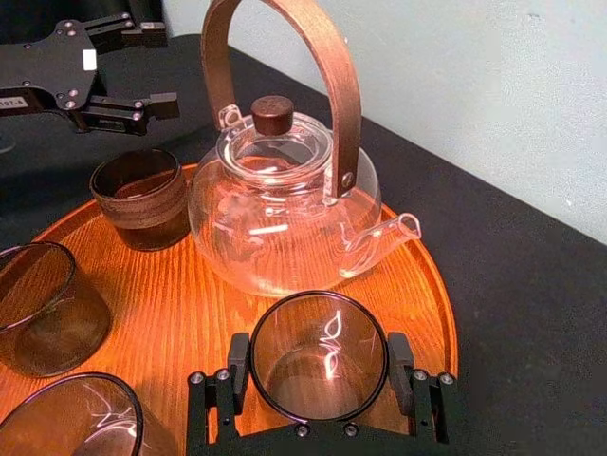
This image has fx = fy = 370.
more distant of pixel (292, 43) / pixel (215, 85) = pixel (292, 43)
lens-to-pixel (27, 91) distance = 0.260 metres
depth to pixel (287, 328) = 0.198 metres
